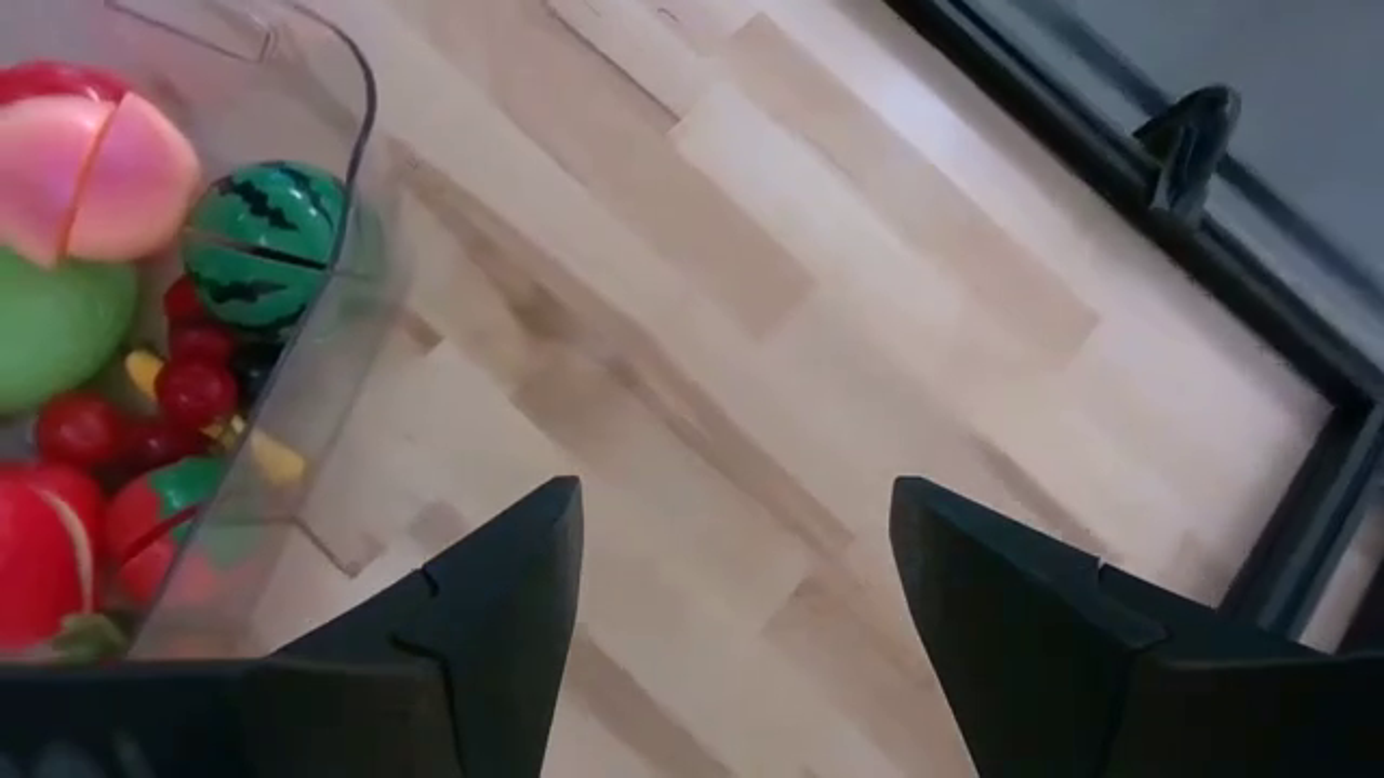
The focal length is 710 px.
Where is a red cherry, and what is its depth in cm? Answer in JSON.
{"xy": [195, 385], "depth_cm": 22.9}
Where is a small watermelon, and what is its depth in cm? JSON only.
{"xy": [271, 208], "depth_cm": 22.2}
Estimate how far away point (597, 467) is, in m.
0.281
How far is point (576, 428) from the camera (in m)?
0.283
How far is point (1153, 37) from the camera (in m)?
1.536
